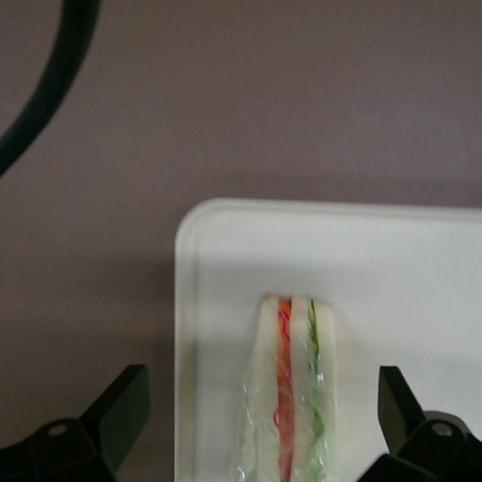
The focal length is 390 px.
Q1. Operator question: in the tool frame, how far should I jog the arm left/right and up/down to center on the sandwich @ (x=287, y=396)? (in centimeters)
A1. The in-plane displacement from the gripper axis to the sandwich @ (x=287, y=396) amounts to 1 cm to the right and 7 cm down.

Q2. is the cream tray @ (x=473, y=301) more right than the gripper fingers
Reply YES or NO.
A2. YES.

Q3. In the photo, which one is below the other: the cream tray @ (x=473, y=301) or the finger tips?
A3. The finger tips appear below the cream tray @ (x=473, y=301) in the photo.

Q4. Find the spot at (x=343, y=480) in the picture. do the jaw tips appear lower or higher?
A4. The jaw tips are higher in the picture.

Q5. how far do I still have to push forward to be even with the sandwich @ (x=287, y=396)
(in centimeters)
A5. Ignoring sideways offset, the sandwich @ (x=287, y=396) is ahead of the fingertips along the gripper's pointing direction by 9 cm.

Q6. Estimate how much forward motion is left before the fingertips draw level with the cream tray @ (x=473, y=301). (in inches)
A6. Moving straight along its axis, the tool tip reaches the level of the cream tray @ (x=473, y=301) after 4 in.

